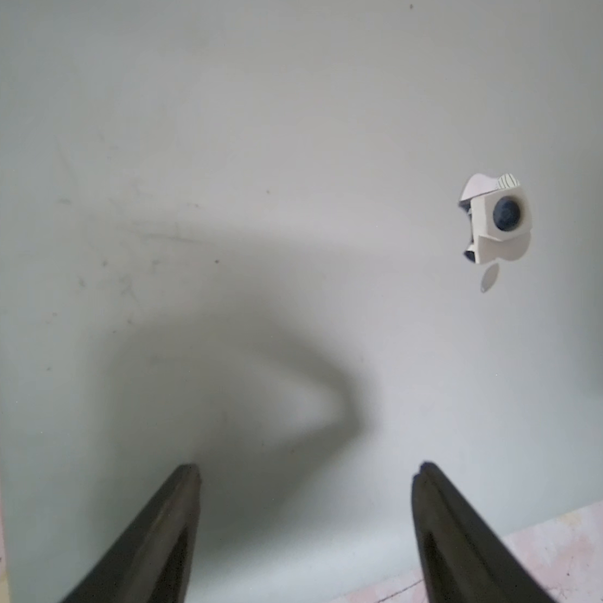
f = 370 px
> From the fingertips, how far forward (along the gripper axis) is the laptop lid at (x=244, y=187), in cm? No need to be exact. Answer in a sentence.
The fingertips would draw level with the laptop lid at (x=244, y=187) after a forward move of 4 centimetres.
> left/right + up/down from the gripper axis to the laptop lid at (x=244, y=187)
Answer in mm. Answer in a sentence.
The in-plane displacement from the gripper axis to the laptop lid at (x=244, y=187) amounts to 18 millimetres left and 63 millimetres up.
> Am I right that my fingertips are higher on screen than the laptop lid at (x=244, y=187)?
No.
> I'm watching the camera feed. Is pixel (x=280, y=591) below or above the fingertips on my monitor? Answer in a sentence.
Pixel (x=280, y=591) appears below the fingertips in the photo.
